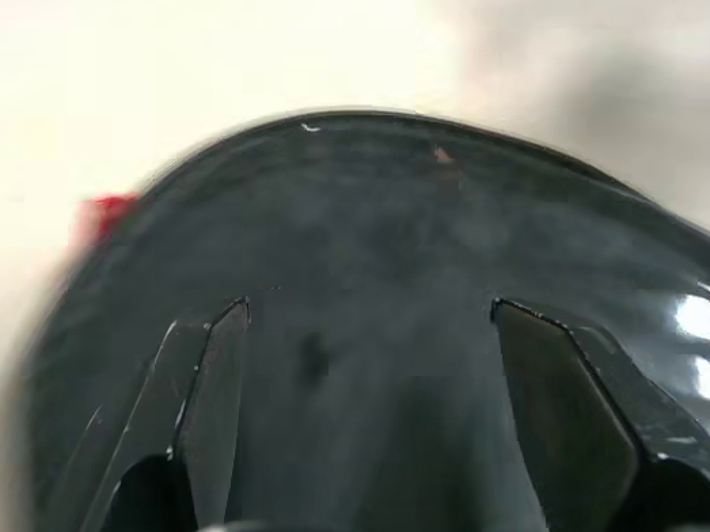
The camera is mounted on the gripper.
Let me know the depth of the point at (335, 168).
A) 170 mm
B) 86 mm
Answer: A)
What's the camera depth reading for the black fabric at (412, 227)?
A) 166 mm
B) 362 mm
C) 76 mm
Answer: A)
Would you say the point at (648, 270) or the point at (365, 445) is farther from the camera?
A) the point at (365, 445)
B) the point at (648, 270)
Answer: B)
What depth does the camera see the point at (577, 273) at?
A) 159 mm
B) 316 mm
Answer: A)
